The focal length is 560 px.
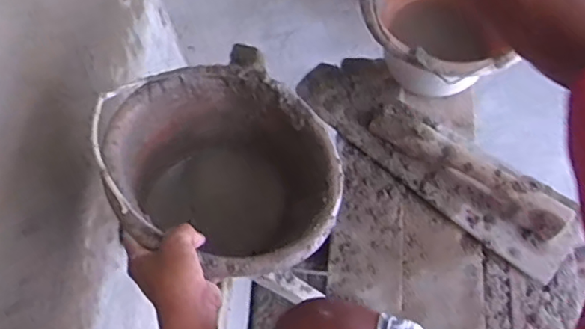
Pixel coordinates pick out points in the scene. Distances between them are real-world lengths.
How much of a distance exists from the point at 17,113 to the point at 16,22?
9.5cm

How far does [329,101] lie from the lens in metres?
0.943

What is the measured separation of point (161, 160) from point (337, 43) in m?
0.582

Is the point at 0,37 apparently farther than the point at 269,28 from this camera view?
No

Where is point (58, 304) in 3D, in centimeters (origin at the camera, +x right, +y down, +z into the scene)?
(-30.2, 18.1, 73.0)

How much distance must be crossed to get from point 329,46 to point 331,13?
92mm

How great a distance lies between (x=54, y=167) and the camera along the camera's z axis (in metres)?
0.697

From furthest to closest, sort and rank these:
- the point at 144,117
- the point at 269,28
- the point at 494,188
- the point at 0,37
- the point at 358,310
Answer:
1. the point at 269,28
2. the point at 494,188
3. the point at 144,117
4. the point at 0,37
5. the point at 358,310

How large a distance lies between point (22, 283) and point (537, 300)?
697 mm

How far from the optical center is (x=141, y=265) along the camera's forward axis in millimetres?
524

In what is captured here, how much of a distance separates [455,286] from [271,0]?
2.055 ft

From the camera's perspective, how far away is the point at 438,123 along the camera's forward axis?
93.1 centimetres

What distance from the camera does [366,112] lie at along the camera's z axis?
36.88 inches

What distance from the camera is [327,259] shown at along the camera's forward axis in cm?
88.7

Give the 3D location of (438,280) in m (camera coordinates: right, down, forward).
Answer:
(0.222, 0.177, 0.857)

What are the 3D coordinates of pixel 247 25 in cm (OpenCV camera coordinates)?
(-9.2, -28.8, 117.3)

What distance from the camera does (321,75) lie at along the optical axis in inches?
37.46

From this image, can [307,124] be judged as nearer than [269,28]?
Yes

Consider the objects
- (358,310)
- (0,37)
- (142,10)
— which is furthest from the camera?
(142,10)

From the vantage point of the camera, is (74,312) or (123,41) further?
(123,41)

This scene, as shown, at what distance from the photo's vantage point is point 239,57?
3.338 ft

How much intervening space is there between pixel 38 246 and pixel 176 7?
24.18 inches

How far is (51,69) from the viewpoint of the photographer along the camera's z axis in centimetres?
67.4
